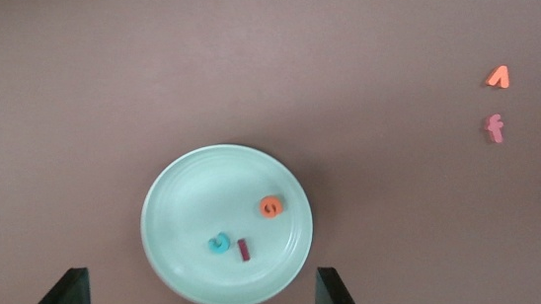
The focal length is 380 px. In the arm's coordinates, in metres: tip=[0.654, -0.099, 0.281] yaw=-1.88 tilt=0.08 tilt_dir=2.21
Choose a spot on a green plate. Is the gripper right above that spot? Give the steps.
Green plate: at (208, 193)
Spot straight below the gripper: (229, 151)
Gap right in the picture: about -0.026 m
Gap up in the picture: about -0.056 m
Picture right, in the arm's axes = (cos(yaw), sin(yaw)) = (cos(-1.88), sin(-1.88)) = (-0.304, -0.953)
Picture up, in the arm's axes = (-sin(yaw), cos(yaw)) = (0.953, -0.304)
Move = gap right * picture right + gap up * picture up = -0.026 * (-0.304, -0.953) + (-0.056) * (0.953, -0.304) = (-0.045, 0.042) m
New position = tip + move = (0.654, -0.099) + (-0.045, 0.042) = (0.609, -0.057) m
Distance to move = sqrt((-0.045)^2 + 0.042^2) = 0.062 m
Lined up (within 0.02 m)? 0.062 >= 0.02, so no
